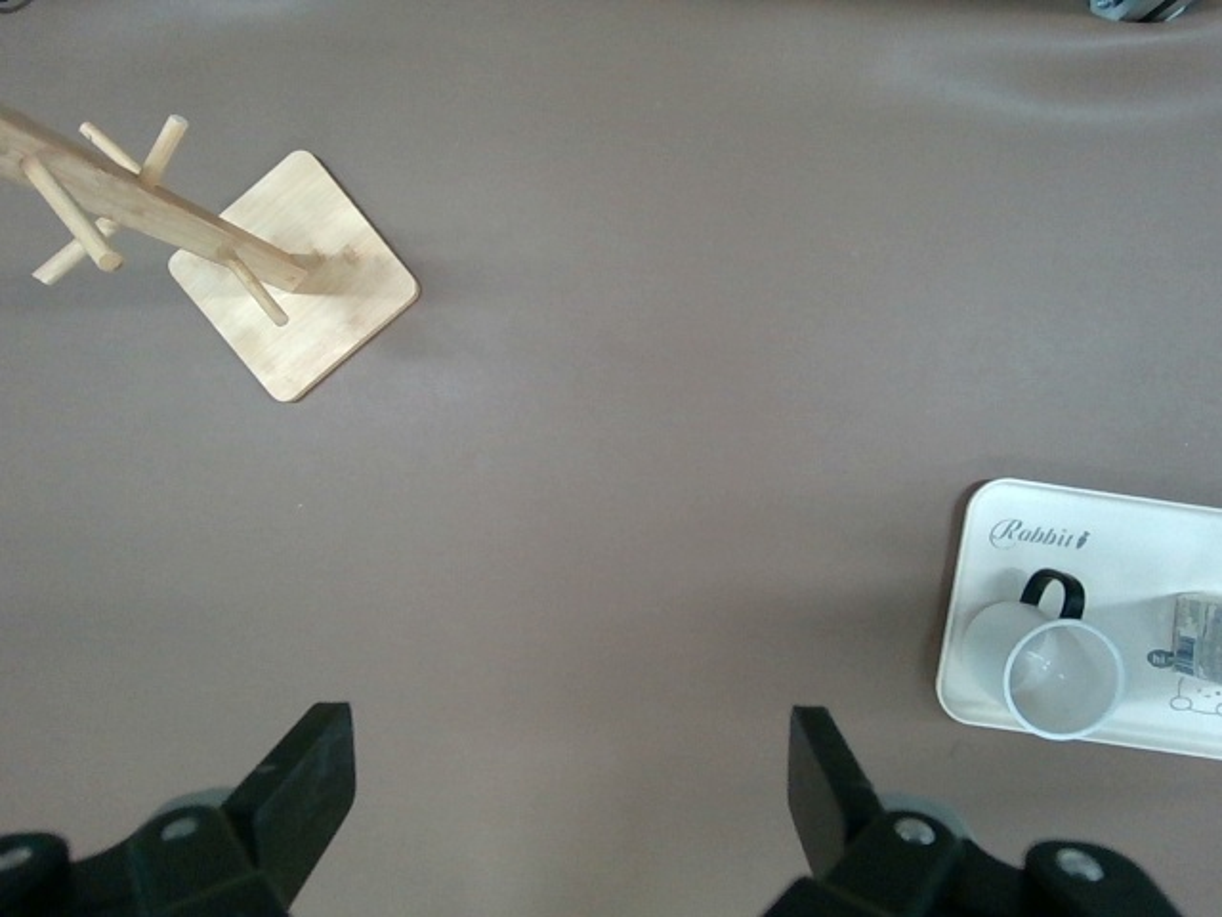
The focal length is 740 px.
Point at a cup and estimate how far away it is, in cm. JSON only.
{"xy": [1054, 669], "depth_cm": 64.7}
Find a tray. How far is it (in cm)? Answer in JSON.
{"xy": [1138, 553], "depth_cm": 65.3}
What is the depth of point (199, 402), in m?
0.651
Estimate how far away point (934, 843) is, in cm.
10.2
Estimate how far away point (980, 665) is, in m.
0.620
